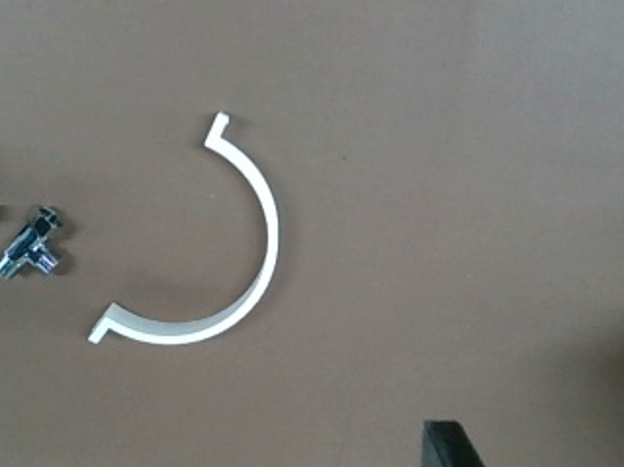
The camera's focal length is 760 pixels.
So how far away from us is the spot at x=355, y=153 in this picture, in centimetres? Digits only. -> 55.6
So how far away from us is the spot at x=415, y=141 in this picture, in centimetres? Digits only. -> 55.7
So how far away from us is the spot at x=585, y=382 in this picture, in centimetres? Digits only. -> 60.7
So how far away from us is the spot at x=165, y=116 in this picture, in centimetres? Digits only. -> 54.1
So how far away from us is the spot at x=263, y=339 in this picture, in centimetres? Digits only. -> 58.4
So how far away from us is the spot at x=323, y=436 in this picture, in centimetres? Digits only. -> 60.5
